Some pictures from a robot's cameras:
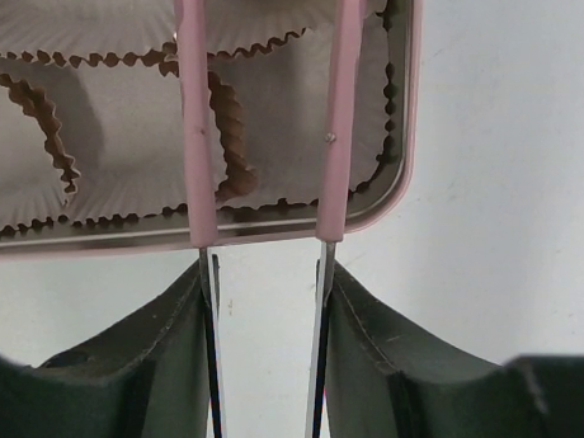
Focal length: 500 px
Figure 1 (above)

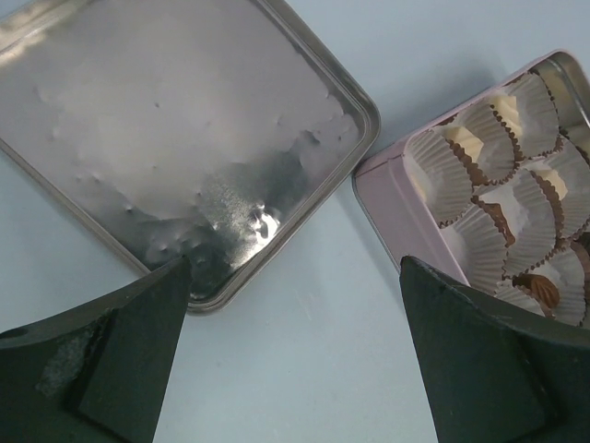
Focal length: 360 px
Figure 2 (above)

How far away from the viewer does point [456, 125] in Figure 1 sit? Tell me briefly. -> It's roughly 7.9 inches from the lens.
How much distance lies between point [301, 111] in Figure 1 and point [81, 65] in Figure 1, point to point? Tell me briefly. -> It's about 3.2 inches.
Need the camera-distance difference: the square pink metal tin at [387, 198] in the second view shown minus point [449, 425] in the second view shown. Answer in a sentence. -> The square pink metal tin at [387, 198] in the second view shown is farther by 4.7 inches.
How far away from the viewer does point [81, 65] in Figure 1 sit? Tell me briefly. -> Looks like 6.8 inches.
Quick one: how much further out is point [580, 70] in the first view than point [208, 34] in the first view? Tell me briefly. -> About 1.6 inches further away.
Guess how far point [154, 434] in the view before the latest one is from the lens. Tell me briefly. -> Its depth is about 2.6 inches.
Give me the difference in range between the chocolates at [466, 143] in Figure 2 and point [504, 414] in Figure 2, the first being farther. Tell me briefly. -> 7.0 inches.
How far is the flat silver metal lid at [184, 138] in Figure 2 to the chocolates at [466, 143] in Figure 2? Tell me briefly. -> 7.5 inches
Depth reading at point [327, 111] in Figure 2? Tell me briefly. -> It's 9.9 inches away.
